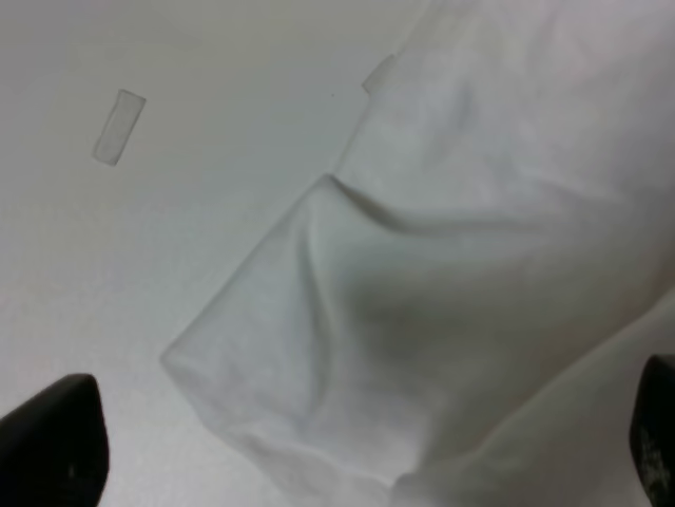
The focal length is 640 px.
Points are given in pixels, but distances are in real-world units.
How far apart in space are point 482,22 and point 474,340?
110 mm

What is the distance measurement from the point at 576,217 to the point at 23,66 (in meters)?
0.210

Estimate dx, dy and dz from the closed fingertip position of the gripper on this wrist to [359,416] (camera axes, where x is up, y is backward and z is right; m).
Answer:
(-0.027, -0.105, 0.002)

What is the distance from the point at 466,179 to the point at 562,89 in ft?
0.148

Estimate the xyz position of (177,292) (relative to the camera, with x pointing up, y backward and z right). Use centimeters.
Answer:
(-1.3, -23.4, -6.0)

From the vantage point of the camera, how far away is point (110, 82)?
241 mm

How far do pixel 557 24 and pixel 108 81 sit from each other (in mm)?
163

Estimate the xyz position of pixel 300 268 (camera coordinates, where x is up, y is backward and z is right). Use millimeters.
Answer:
(-4, -230, -16)

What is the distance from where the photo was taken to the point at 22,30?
24.3cm

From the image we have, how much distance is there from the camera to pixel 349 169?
22.5 cm

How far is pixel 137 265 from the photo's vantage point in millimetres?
236

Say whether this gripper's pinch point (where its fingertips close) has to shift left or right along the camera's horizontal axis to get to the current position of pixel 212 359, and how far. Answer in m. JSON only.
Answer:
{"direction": "left", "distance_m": 0.050}

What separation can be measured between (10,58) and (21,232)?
2.61 inches

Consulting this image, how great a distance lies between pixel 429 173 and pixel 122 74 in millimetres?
121

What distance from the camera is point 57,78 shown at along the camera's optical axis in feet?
0.793

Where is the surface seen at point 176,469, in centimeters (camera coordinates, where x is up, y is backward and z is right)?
(-7.6, -23.0, -5.9)

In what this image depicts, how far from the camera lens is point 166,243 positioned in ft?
0.774

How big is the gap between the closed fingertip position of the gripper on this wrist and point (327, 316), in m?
0.106

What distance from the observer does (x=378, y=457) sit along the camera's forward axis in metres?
0.228

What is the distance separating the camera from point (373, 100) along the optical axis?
228 millimetres

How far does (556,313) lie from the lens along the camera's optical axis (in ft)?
0.733

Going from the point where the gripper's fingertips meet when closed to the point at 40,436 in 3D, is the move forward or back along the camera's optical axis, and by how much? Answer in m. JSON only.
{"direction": "back", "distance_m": 0.023}
